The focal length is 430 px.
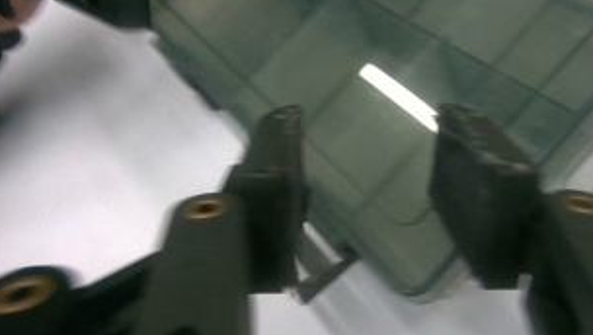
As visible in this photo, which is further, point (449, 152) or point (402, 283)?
point (402, 283)

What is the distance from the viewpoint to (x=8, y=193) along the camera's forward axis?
0.29 m

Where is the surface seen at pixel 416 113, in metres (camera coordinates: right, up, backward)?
(0.049, 0.022, -0.168)

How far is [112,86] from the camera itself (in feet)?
0.93

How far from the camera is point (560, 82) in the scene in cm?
14.6

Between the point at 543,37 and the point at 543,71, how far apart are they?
0.01 meters

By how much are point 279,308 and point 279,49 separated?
128 mm

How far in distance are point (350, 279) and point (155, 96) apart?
0.540ft

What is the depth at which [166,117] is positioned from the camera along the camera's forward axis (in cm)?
24.4

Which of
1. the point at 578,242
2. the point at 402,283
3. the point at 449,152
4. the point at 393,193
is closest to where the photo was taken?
the point at 578,242

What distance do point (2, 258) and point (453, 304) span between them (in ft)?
0.85

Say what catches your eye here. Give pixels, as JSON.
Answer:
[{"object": "box", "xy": [471, 4]}]

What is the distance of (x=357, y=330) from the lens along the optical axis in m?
0.15

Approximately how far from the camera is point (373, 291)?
6.03 inches

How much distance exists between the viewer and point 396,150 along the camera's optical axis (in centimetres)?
16.6

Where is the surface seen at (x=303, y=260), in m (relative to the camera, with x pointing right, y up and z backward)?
(0.003, -0.030, -0.141)

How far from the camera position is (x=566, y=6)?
0.15m

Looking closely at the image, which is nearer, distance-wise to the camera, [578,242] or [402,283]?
[578,242]
